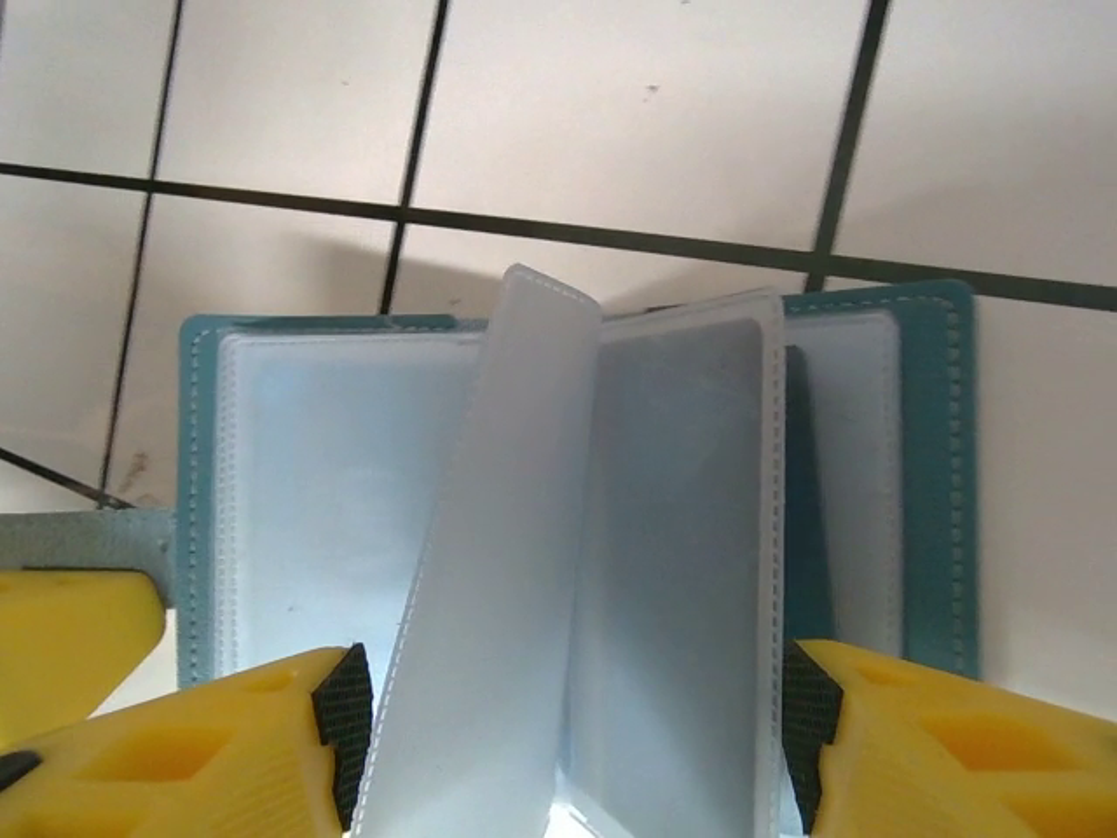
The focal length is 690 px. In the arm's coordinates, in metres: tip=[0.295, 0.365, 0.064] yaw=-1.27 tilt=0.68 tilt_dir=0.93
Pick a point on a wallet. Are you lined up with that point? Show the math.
Wallet: at (555, 505)
Where the gripper would land if it went straight down: (641, 637)
Error right in the picture: about -0.013 m
Error up in the picture: about 0.023 m
Picture right, in the arm's axes = (cos(yaw), sin(yaw)) = (cos(-1.27), sin(-1.27)) = (0.296, -0.955)
Picture up, in the arm's axes = (-sin(yaw), cos(yaw)) = (0.955, 0.296)
Move = error right * picture right + error up * picture up = -0.013 * (0.296, -0.955) + 0.023 * (0.955, 0.296) = (0.018, 0.019) m
New position = tip + move = (0.295, 0.365) + (0.018, 0.019) = (0.313, 0.384) m
Length of the move = sqrt(0.018^2 + 0.019^2) = 0.026 m
Lined up (within 0.02 m)? 0.026 >= 0.02, so no
